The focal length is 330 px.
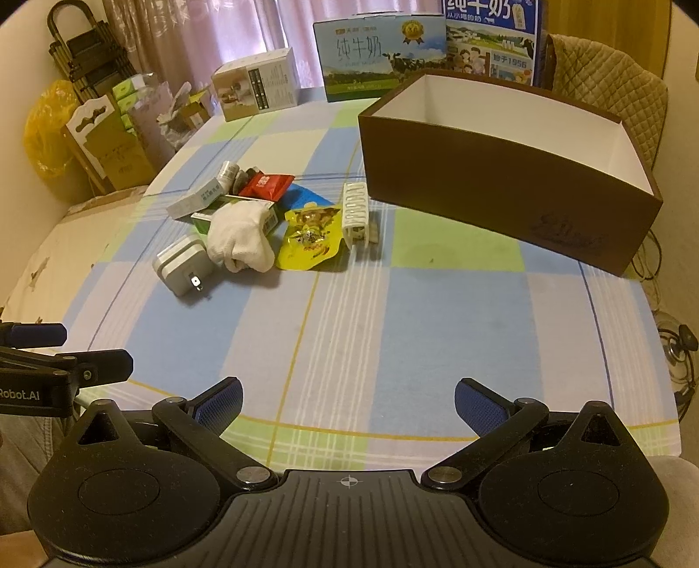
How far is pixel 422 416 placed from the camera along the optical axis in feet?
0.804

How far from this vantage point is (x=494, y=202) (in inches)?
12.65

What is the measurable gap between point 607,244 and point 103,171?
169.7 cm

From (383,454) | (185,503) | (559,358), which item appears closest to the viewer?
(185,503)

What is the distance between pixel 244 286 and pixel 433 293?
20.3cm

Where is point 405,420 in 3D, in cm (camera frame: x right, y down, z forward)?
(4.4, 9.3, 24.6)

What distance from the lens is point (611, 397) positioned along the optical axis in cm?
21.8

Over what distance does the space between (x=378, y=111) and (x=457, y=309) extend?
251 millimetres

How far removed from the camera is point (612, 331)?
0.835 feet

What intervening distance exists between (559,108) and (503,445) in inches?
21.02

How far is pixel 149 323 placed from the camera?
33.9cm

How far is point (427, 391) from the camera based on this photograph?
0.843 ft

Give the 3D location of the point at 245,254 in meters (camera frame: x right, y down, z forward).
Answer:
(-0.103, -0.048, 0.312)

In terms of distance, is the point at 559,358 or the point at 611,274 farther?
the point at 611,274

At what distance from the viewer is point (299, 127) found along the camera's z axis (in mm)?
583

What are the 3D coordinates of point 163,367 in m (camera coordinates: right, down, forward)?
(-0.196, 0.068, 0.301)

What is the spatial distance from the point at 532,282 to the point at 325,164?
0.353 metres

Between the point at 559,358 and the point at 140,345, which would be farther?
the point at 140,345

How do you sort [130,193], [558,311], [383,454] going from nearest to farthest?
[383,454]
[558,311]
[130,193]

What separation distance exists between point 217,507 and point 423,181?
36.8 cm

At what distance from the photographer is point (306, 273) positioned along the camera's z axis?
350mm

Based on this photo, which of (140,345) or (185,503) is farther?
(140,345)

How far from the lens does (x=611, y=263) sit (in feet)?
0.931
